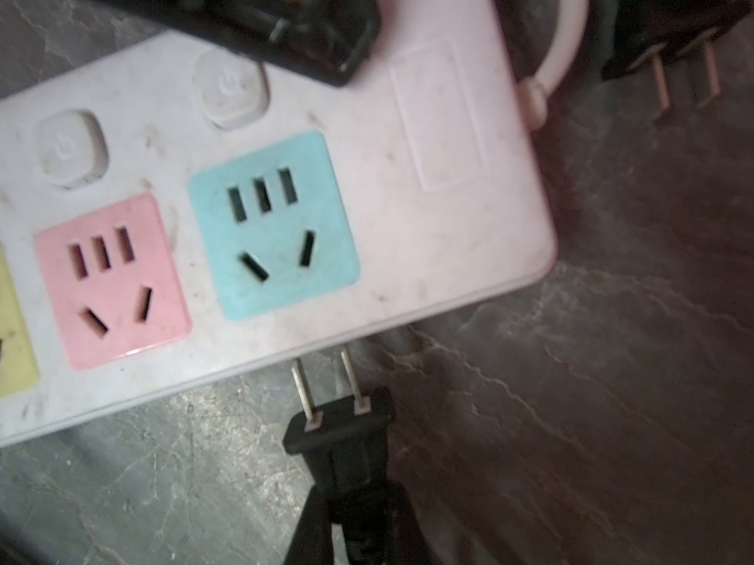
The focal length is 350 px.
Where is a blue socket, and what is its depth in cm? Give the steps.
Location: (273, 222)
Endpoints: (204, 246), (343, 206)
Size in pixels = √((343 − 204)² + (246 − 206)²) = 145 px
Actual size ≈ 3.3 cm
Distance from the camera = focal length × actual size / size in pixels = 350 × 3.3 / 145 = 8.0 cm
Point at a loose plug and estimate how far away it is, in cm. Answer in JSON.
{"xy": [666, 28], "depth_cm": 8.8}
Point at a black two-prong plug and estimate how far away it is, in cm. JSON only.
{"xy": [338, 429], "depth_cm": 8.3}
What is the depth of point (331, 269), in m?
0.080
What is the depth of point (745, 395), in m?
0.104
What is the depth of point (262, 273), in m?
0.081
